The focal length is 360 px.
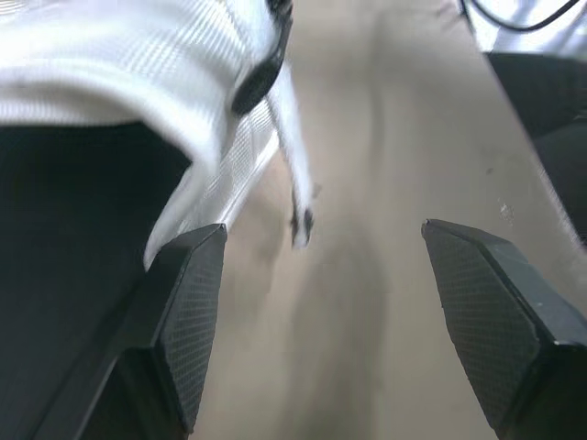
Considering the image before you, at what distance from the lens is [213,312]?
0.281ft

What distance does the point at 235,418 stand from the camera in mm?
87

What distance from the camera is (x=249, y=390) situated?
0.302 ft

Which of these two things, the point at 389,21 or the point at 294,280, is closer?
the point at 294,280

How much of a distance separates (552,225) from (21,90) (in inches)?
6.77

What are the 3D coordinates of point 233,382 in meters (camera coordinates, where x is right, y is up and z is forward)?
(-0.016, -0.042, 0.093)

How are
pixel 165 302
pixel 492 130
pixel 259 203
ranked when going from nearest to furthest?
pixel 165 302
pixel 259 203
pixel 492 130

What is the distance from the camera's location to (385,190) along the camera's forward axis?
0.14m

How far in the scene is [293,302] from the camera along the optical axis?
109mm

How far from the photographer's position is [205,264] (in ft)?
0.26

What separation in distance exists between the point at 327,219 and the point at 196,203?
2.07 inches

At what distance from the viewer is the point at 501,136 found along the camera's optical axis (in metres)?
0.18

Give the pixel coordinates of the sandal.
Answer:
(109,109)

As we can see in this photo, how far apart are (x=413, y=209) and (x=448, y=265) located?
0.05 m

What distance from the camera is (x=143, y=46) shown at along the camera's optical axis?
0.08 m

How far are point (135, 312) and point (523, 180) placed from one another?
16.0 cm

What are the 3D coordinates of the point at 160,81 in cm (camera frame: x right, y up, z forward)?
(-3.0, 3.0, 7.8)

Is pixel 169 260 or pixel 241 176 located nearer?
pixel 169 260
